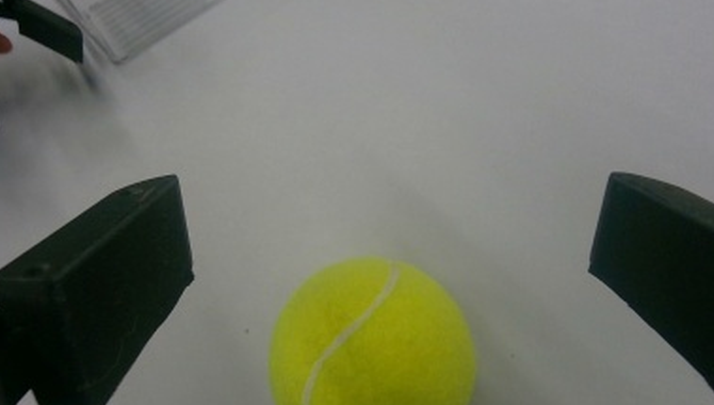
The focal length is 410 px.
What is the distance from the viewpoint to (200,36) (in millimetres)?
303

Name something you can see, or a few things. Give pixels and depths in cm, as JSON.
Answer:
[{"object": "ball", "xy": [372, 341], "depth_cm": 10.9}]

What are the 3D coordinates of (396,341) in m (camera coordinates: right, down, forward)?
(0.011, 0.037, 0.109)

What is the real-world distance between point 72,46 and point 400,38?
20.8cm

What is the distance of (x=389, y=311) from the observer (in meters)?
0.11

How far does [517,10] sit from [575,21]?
0.04 m

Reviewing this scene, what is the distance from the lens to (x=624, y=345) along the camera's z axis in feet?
0.50

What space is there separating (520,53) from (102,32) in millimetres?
316

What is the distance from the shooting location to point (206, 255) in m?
0.21

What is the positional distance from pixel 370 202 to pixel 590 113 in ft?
0.39

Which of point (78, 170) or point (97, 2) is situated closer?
point (78, 170)

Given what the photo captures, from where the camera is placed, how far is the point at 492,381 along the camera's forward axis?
0.510 feet

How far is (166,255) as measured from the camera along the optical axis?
7.7 centimetres

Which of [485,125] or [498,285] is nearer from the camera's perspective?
[498,285]

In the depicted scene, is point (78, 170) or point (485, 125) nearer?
point (485, 125)

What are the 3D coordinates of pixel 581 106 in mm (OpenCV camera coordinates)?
(115, -49, 207)

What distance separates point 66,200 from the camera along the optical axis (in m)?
0.25

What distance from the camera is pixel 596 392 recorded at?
0.15 m
